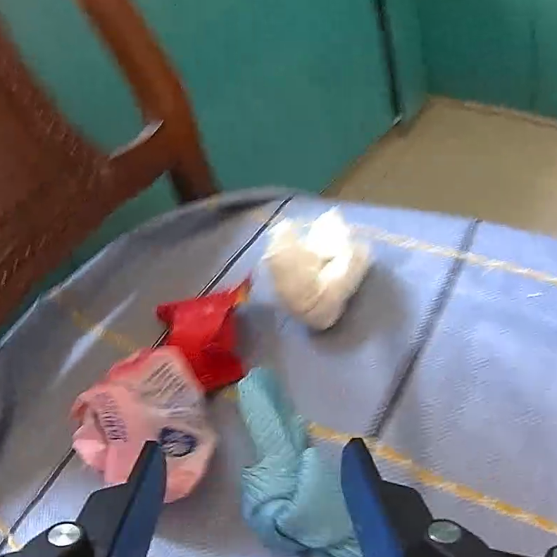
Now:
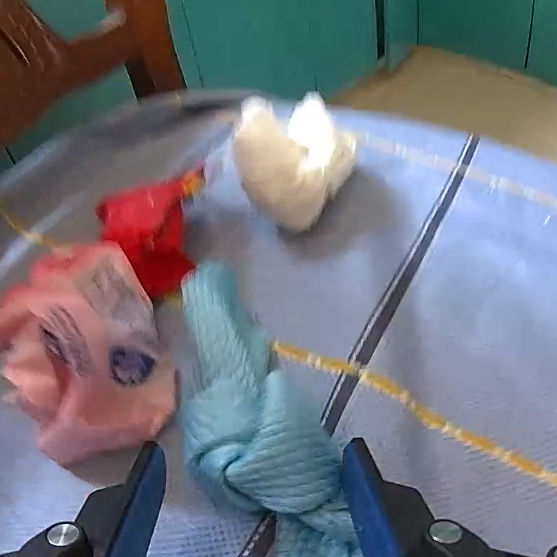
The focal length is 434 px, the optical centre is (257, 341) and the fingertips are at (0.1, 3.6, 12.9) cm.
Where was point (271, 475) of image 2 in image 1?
[307, 519]
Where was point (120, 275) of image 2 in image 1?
[179, 372]
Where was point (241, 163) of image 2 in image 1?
[276, 275]
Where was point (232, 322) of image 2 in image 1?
[277, 412]
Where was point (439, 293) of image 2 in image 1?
[440, 374]
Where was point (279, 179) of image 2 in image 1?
[308, 288]
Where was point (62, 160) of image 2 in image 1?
[116, 261]
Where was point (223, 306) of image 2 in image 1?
[270, 401]
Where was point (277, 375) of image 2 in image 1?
[311, 449]
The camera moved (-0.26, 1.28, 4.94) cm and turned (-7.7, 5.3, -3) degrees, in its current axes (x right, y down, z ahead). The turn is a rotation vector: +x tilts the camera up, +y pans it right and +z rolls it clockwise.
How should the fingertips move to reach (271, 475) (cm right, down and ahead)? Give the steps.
Match in image 1: (307, 519)
Lens distortion: too large to triangulate
Estimated depth: about 12.0 cm
Right of the camera = (x - centre x) * depth / focal length = (271 - 257) * 12.0 / 434 = 0.4 cm
Down from the camera = (y - centre y) * depth / focal length = (475 - 341) * 12.0 / 434 = 3.7 cm
From the fingertips = (right, down, depth) - fingertips = (0.4, 3.7, 12.0) - (0.1, 3.6, 12.9) = (0.3, 0.1, -0.9) cm
Between the fingers? yes
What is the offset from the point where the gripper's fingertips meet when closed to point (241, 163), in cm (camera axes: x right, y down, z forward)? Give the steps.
Match in image 1: (276, 275)
Lens distortion: too large to triangulate
Estimated depth: about 18.4 cm
Right of the camera: about -0.7 cm
Down from the camera: about -8.0 cm
From the fingertips = (right, down, depth) - fingertips = (-0.7, -8.0, 18.4) - (0.1, 3.6, 12.9) = (-0.8, -11.6, 5.5) cm
Between the fingers? no
